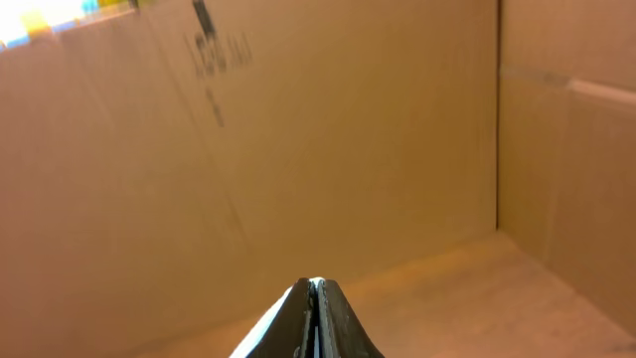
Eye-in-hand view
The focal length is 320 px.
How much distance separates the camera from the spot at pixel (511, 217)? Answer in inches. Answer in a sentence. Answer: The z-distance from the camera to the spot at pixel (511, 217) is 33.3 inches.
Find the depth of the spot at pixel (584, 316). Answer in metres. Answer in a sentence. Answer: Along the camera's viewing axis, the spot at pixel (584, 316) is 0.657 metres out.
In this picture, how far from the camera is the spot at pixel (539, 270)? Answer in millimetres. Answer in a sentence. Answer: The z-distance from the camera to the spot at pixel (539, 270) is 777 millimetres.
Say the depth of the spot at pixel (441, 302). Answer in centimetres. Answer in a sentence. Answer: Looking through the camera, the spot at pixel (441, 302) is about 77.6 centimetres away.
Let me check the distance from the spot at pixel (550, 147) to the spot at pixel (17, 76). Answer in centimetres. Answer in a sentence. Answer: As the crow flies, the spot at pixel (550, 147) to the spot at pixel (17, 76) is 101.7 centimetres.
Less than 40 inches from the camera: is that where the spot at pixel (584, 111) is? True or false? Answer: True.
